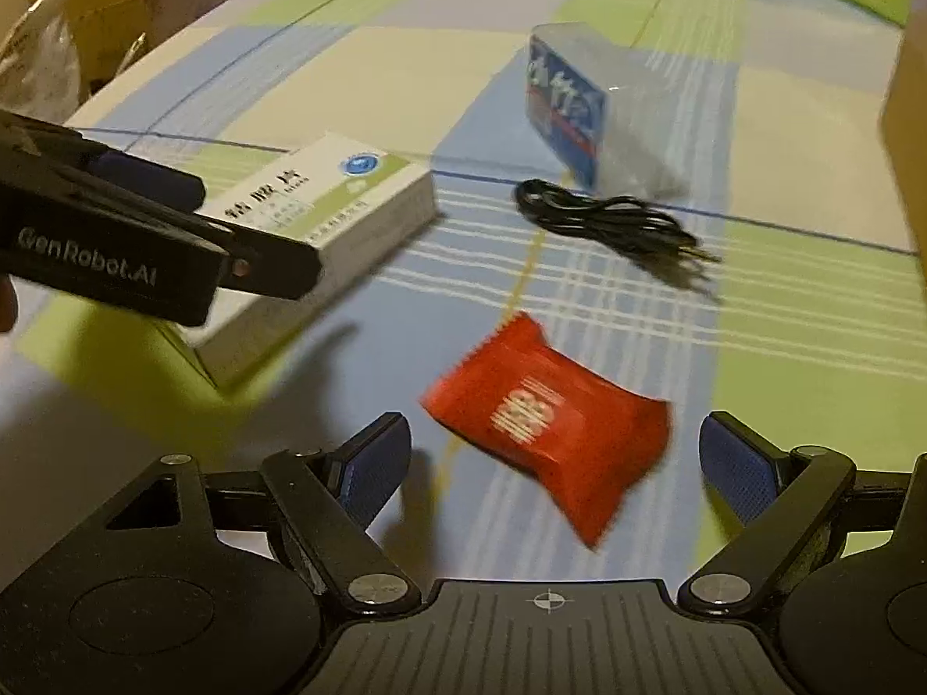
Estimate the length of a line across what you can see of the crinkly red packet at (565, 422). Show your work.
True size ~ 6.4 cm
Endpoints: (475, 347), (638, 483)
Size in pixels = sqrt((638 - 475)**2 + (483 - 347)**2) = 212 px
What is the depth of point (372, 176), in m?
0.232
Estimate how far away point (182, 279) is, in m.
0.114
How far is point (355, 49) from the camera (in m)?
0.385
